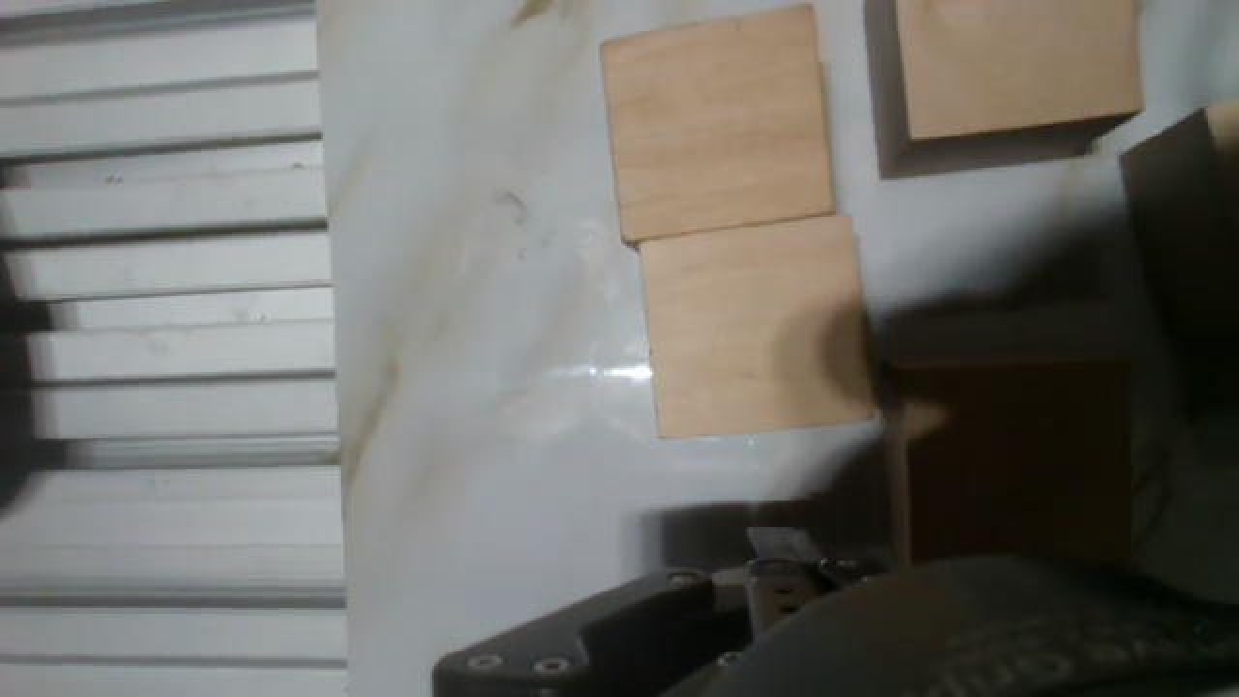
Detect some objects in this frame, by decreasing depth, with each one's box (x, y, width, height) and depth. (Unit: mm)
1. wooden block: [1121, 101, 118, 311], 207 mm
2. wooden block: [639, 217, 236, 221], 204 mm
3. wooden block: [602, 6, 232, 238], 204 mm
4. wooden block: [883, 360, 250, 203], 196 mm
5. wooden block: [867, 0, 275, 178], 195 mm

